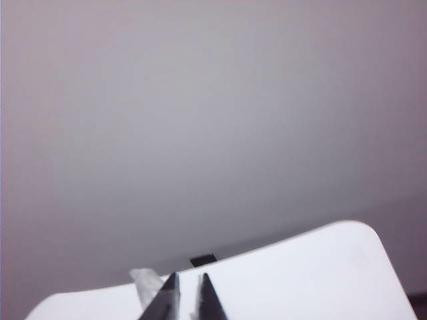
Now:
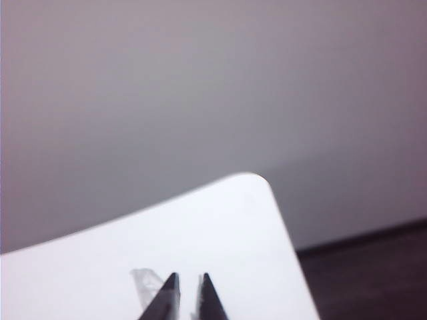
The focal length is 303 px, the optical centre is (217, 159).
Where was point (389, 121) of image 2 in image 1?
out of view
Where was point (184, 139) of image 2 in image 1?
[277, 178]
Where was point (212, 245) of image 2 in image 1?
[320, 299]
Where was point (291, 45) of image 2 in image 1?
[391, 82]
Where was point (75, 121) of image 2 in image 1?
[180, 164]
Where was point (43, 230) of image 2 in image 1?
[150, 258]
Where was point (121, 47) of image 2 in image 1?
[221, 99]
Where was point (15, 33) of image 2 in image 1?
[136, 95]
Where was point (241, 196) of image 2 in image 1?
[347, 247]
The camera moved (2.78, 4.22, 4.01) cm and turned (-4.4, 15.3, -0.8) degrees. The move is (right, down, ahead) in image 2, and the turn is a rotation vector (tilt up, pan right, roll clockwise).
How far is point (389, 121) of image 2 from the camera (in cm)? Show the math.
Match in image 1: out of view, so can't triangulate
Depth ≈ 86.8 cm
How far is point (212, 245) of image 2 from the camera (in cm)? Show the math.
Match in image 1: (320, 299)
Lens distortion: small
Without the rotation = (320, 299) rotated by (4.4, -15.3, 0.8) degrees = (232, 266)
Disparity in y = 266 - 245 = 21 px
Pixels from centre = 266 - 159 = 107 px
Depth = (focal length * move down - pixels from centre * move ahead) / disparity = (303 * 4.22 - 107 * 4.01) / 21 = (1278.66 - 429.07) / 21 = 849.59 / 21 = 40.5 cm
